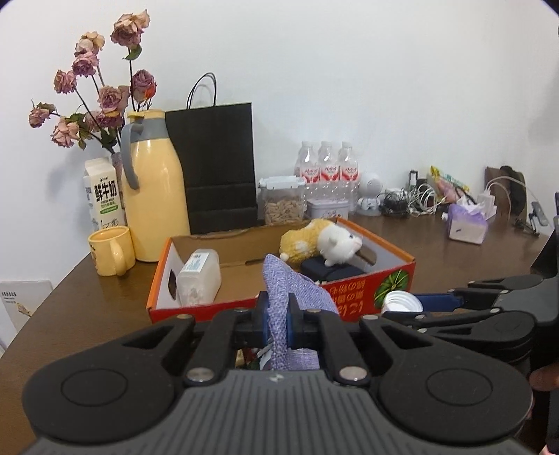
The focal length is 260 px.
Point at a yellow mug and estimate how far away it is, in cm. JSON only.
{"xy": [111, 247], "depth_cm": 41.1}
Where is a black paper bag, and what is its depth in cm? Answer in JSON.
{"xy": [212, 139], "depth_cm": 59.1}
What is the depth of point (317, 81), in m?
0.684
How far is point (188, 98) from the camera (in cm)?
63.3
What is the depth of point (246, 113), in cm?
57.3
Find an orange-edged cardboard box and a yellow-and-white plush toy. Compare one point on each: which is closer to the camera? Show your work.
Orange-edged cardboard box: pixel (243, 250), depth ≈ 47.6 cm
Yellow-and-white plush toy: pixel (297, 245), depth ≈ 42.4 cm
Comparison: 42.4 < 47.6
Closer: yellow-and-white plush toy
